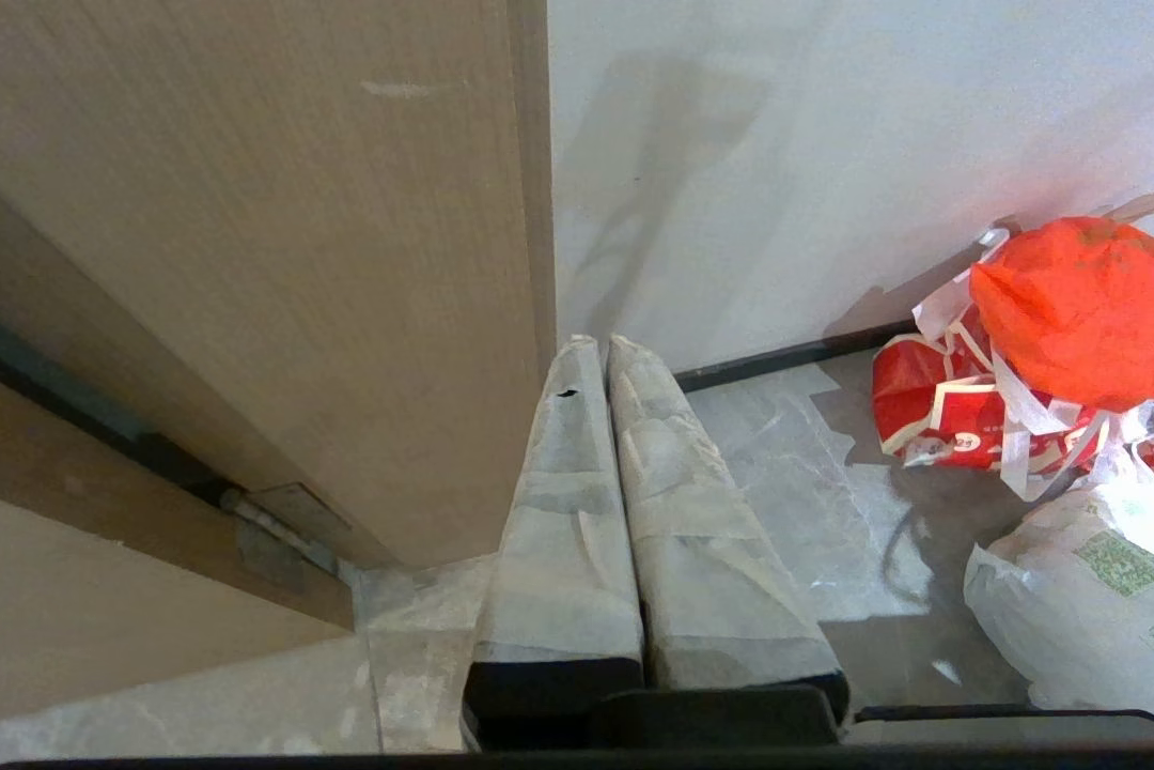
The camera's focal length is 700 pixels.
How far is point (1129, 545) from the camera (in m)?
0.710
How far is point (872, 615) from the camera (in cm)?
81.1
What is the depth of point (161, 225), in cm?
26.1
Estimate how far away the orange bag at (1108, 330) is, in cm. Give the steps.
Physical size ≈ 19.5 cm
Endpoints: (1078, 217), (1129, 408)
Size in pixels = √((1129 - 1078)² + (408 - 217)²) = 198 px
Distance from the camera = focal length × physical size / size in pixels = 700 × 19.5 / 198 = 68.9 cm
